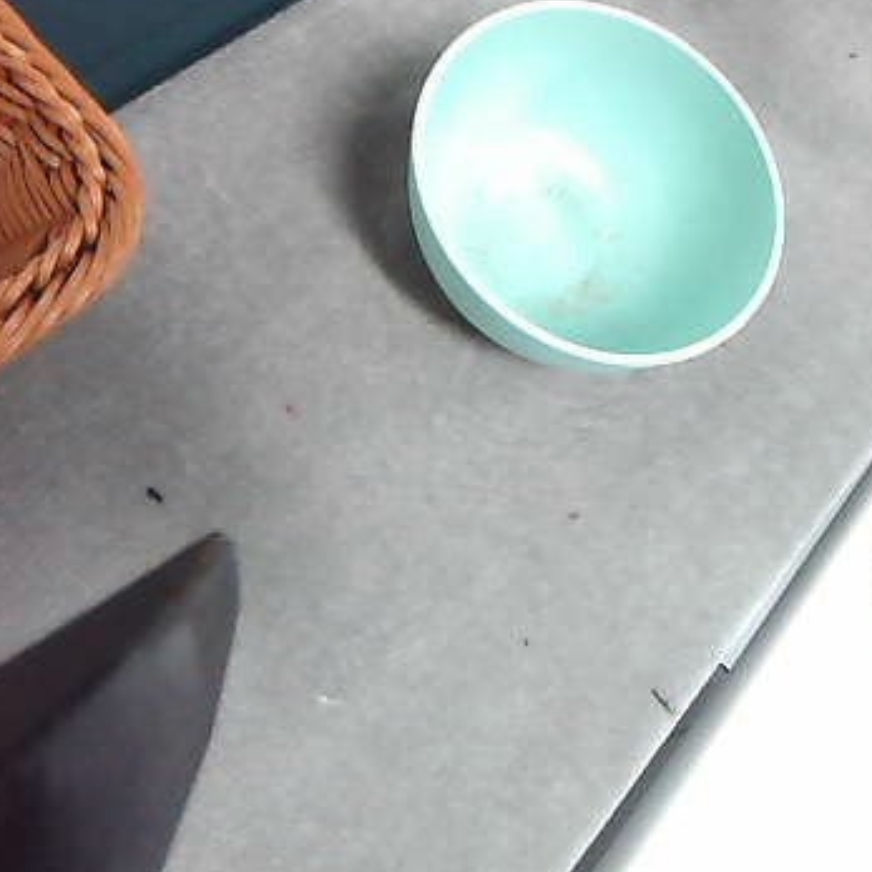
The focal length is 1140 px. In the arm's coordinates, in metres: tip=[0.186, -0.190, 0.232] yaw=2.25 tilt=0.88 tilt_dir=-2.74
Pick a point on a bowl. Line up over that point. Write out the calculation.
Bowl: pixel (594, 189)
Spot straight below the gripper: (319, 751)
Gap right in the picture ≈ 0.077 m
Gap up in the picture ≈ 0.186 m
Picture right, in the arm's axes = (cos(yaw), sin(yaw)) = (cos(2.25), sin(2.25)) = (-0.628, 0.778)
Picture up, in the arm's axes = (-sin(yaw), cos(yaw)) = (-0.778, -0.628)
Move = gap right · picture right + gap up · picture up = 0.077 · (-0.628, 0.778) + 0.186 · (-0.778, -0.628) = (-0.193, -0.057) m
Goal = tip + move = (0.186, -0.190) + (-0.193, -0.057) = (-0.007, -0.247) m
Distance to move = √((-0.193)² + (-0.057)²) = 0.201 m
Lined up already (within 0.02 m)? 0.201 ≥ 0.02, so no
